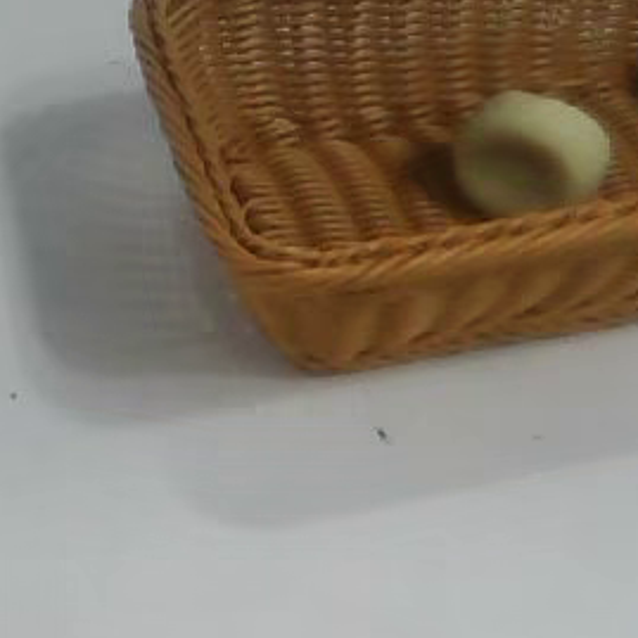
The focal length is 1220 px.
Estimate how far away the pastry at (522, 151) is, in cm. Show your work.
True size ≈ 5.8 cm
Edge pixels: (454, 163), (608, 137)
Size in pixels = √((608 - 454)² + (163 - 137)²) = 156 px
Distance = focal length · true size / size in pixels = 1220 · 5.8 / 156 = 45.4 cm
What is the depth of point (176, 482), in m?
0.418
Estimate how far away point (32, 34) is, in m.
0.575
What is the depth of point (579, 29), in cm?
52.3
